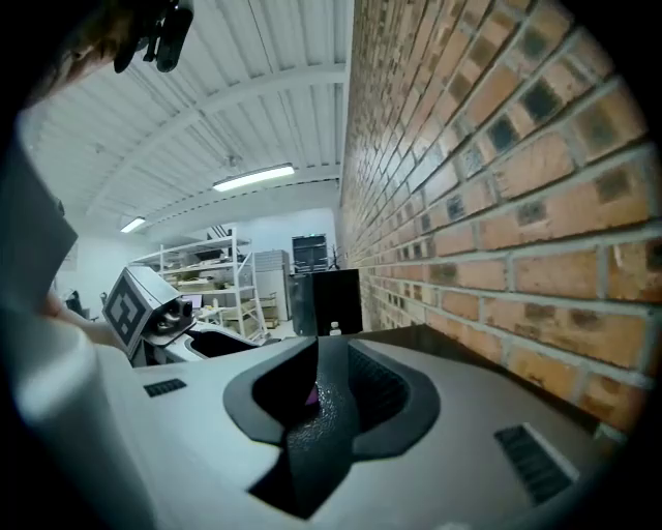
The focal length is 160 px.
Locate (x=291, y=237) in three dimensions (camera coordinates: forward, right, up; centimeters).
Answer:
(414.6, -112.0, 65.2)

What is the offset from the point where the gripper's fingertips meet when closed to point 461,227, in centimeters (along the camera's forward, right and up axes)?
(12.6, 24.2, 11.5)

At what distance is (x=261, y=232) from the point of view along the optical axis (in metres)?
4.064

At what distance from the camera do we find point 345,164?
5.053ft

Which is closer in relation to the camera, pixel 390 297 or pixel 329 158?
pixel 390 297

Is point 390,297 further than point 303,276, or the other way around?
point 303,276

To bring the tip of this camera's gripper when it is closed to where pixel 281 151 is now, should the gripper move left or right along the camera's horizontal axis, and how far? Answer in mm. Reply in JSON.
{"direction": "left", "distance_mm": 720}

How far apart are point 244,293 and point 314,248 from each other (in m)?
2.095

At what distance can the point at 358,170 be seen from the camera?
100.3 centimetres

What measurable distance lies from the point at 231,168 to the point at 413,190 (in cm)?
279.5

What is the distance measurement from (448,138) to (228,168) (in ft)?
9.486

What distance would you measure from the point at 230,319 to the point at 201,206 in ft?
8.669

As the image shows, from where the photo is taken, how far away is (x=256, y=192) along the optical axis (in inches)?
112.37

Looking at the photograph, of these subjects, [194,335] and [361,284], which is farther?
[361,284]

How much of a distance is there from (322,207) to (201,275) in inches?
105.23

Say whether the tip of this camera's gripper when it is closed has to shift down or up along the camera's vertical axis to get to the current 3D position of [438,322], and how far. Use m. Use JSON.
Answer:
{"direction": "down", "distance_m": 0.096}

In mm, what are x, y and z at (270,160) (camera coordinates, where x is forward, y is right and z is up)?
(2082, -957, 1559)

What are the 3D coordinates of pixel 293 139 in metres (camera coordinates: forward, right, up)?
(1.716, -0.514, 1.612)

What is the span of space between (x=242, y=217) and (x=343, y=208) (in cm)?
220.6

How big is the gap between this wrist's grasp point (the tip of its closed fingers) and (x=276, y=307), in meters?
3.798

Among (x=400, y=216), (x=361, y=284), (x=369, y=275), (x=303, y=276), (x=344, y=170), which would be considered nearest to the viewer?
(x=400, y=216)

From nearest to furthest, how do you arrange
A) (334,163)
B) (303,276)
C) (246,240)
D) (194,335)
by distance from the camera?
1. (194,335)
2. (303,276)
3. (334,163)
4. (246,240)

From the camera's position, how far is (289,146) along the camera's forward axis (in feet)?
6.025

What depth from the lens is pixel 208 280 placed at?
2.307 meters

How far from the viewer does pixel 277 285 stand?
3632mm

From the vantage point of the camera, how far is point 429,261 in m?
0.351

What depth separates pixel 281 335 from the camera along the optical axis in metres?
2.792
